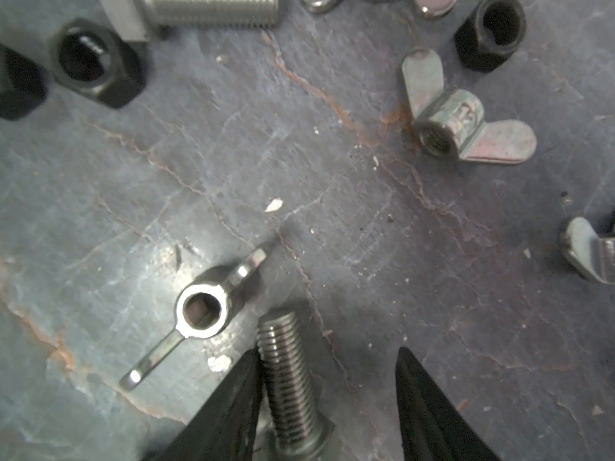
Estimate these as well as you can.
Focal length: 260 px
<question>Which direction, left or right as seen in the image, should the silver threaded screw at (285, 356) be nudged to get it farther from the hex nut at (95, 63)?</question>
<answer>right</answer>
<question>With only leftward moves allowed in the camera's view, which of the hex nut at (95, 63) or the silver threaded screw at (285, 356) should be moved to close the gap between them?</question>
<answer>the silver threaded screw</answer>
